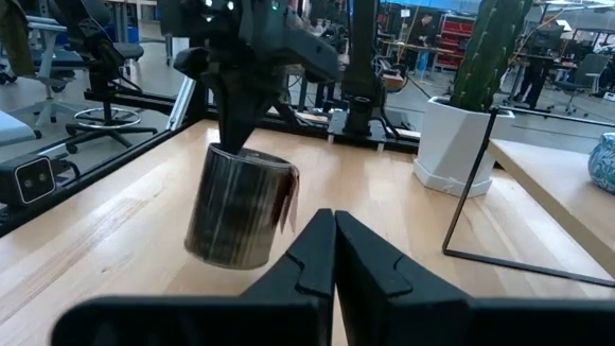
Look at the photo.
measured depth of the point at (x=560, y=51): 3.717 m.
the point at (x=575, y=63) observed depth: 3.712 m.
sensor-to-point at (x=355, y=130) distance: 0.743 m.
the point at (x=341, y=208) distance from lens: 0.483 m.
